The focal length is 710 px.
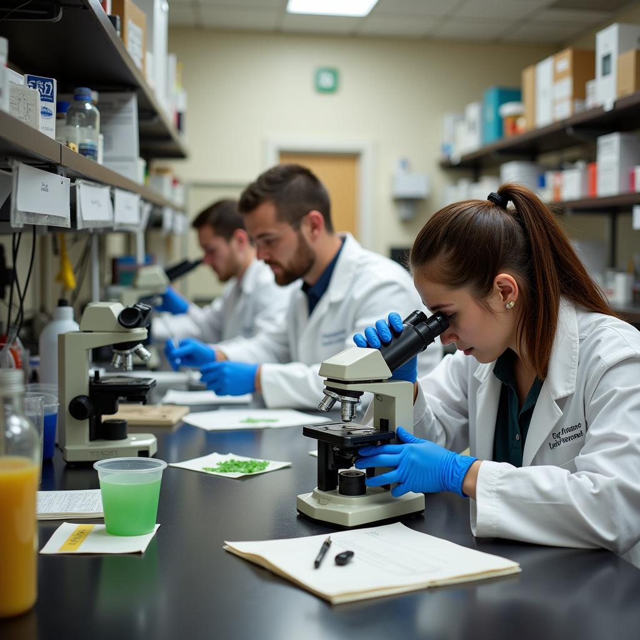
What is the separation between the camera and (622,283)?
382 centimetres

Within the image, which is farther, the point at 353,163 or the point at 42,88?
the point at 353,163

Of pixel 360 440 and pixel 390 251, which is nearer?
pixel 360 440

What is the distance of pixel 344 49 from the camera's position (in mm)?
5559

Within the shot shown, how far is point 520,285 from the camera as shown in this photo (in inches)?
52.7

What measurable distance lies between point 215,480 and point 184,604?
0.56 m

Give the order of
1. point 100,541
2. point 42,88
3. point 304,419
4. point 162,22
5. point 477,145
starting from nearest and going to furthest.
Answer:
point 100,541, point 42,88, point 304,419, point 162,22, point 477,145

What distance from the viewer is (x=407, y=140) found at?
18.7 feet

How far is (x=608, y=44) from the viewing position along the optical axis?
11.8ft

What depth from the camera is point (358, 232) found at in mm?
5809

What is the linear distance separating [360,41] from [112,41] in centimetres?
427

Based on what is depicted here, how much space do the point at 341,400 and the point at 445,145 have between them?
15.8ft

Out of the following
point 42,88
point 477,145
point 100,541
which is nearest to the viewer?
point 100,541

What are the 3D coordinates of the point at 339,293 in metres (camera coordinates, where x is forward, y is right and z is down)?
(2.57, 0.07, -0.10)

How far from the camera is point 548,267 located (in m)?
1.33

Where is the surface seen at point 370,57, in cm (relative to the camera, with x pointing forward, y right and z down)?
(559, 40, -207)

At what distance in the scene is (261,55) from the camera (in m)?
5.48

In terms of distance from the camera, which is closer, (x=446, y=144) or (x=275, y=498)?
(x=275, y=498)

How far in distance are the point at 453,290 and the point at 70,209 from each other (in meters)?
0.89

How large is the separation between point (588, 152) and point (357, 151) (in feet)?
5.73

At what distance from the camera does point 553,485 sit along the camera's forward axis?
1.11 meters

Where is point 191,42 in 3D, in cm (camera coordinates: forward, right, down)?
(539, -98, -211)

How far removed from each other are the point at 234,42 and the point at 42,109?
14.9ft
